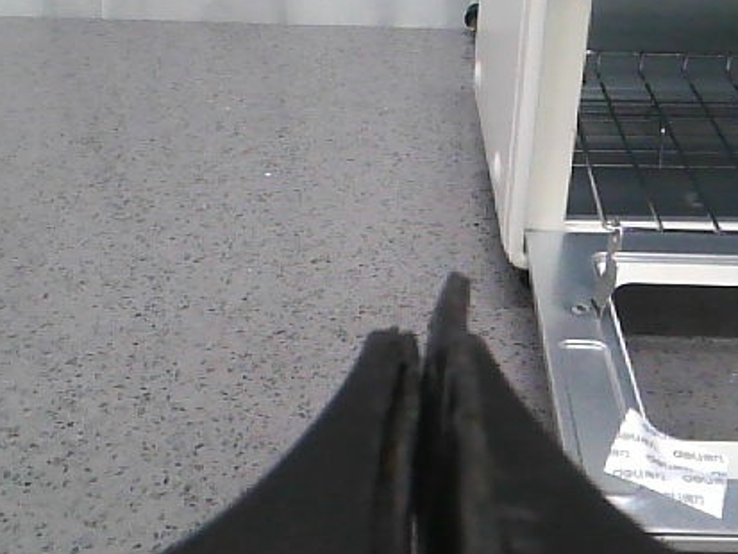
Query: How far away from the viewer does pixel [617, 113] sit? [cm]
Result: around 50.8 cm
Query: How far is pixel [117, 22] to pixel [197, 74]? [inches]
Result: around 5.6 in
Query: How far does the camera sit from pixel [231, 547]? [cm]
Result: around 6.9 cm
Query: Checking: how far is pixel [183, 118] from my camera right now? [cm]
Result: around 59.3 cm
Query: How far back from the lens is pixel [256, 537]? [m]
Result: around 0.071 m
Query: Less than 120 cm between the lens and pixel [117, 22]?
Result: yes
